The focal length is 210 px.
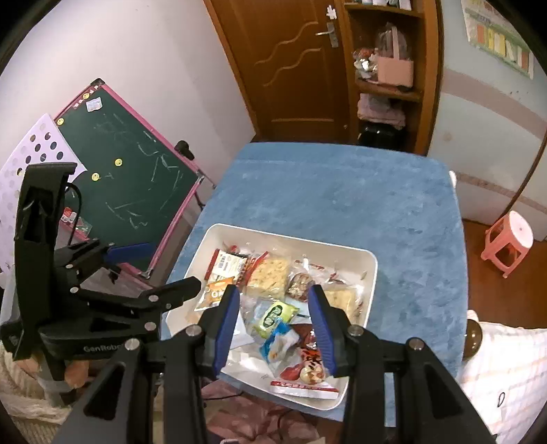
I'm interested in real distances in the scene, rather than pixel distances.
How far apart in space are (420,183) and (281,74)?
4.430 feet

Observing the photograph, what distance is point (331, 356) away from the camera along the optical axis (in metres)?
0.073

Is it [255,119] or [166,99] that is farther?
[255,119]

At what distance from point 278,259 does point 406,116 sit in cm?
110.4

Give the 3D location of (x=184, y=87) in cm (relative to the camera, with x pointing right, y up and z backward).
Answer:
(-52.6, 81.2, -99.9)

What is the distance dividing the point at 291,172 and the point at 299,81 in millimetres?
1187

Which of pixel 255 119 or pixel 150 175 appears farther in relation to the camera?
pixel 255 119

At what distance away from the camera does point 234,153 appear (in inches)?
63.51

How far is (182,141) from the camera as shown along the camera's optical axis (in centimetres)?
79.4

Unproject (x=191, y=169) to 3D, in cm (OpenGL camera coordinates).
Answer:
(-35.3, 22.9, -84.6)

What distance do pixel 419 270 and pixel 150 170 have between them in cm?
89.3

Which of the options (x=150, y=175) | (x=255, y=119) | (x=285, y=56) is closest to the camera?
(x=150, y=175)

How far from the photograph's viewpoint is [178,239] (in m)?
1.199

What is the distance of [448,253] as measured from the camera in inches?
12.83

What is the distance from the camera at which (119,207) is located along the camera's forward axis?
2.000ft

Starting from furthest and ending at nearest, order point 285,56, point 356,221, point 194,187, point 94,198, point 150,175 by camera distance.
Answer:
point 285,56 → point 194,187 → point 150,175 → point 94,198 → point 356,221

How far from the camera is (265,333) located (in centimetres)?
30.3

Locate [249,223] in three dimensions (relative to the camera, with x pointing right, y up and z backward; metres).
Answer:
(-0.056, -0.003, -0.498)

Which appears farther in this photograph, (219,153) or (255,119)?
(255,119)

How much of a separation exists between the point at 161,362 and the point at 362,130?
1.328 m

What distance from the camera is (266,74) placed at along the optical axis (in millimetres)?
1332

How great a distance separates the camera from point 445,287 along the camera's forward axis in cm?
29.2

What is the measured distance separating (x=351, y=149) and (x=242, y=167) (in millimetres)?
330
